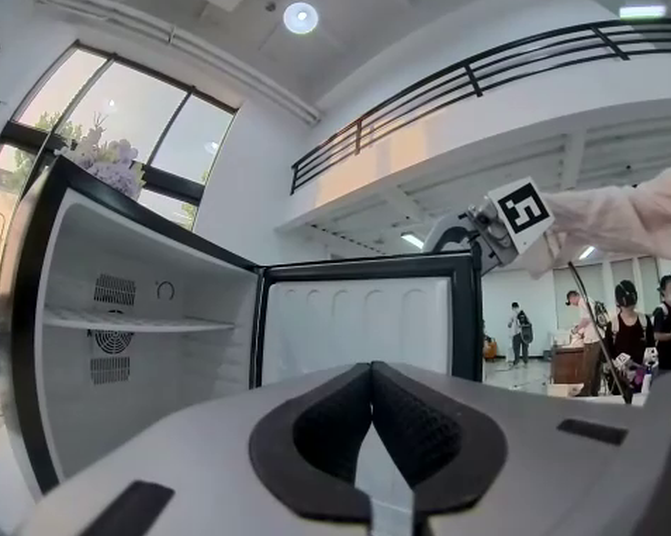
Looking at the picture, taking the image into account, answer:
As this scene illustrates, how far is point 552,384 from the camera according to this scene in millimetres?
2241

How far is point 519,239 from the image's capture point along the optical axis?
0.658ft

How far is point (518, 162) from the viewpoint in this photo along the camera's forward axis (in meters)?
1.556

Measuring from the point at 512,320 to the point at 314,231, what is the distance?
18.601ft

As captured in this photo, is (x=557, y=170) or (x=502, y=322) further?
(x=502, y=322)

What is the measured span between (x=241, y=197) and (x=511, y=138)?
3523 millimetres

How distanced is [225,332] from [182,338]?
0.434ft

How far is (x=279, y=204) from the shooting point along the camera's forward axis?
3618 millimetres

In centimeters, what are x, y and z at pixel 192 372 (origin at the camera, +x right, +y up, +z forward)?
(-35.0, -24.7, 44.7)

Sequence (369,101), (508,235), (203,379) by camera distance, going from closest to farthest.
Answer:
(508,235)
(203,379)
(369,101)

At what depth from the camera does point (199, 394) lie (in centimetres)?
43.7

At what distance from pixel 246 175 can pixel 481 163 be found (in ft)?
11.142

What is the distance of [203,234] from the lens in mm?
2866

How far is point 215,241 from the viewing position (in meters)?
2.967

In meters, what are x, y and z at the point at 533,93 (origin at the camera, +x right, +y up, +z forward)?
(1.435, 1.339, 0.869)

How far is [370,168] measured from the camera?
6.633ft

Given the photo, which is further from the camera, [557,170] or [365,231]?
[365,231]

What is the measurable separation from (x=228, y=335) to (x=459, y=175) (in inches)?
100.68

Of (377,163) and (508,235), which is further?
(377,163)

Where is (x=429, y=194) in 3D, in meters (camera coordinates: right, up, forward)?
(1.212, 0.967, 2.490)

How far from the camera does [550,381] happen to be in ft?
7.699

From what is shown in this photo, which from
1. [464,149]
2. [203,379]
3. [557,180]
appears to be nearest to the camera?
[203,379]

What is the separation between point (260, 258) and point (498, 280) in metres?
6.183
